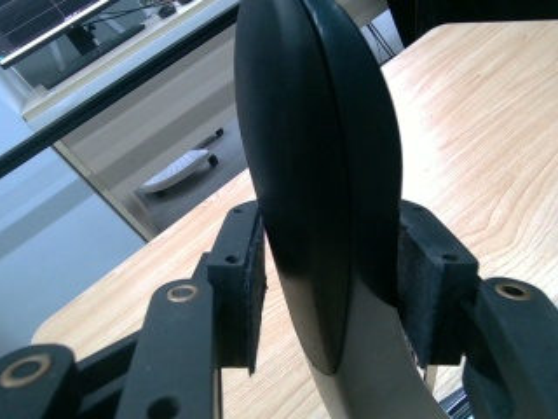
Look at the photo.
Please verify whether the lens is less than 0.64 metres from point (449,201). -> Yep.
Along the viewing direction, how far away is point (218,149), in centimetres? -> 214.9 centimetres.
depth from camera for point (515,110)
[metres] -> 0.402 metres.
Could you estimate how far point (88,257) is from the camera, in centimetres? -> 142.4 centimetres.
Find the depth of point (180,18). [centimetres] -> 133.6 centimetres.
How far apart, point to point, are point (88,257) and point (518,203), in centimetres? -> 144.9 centimetres.
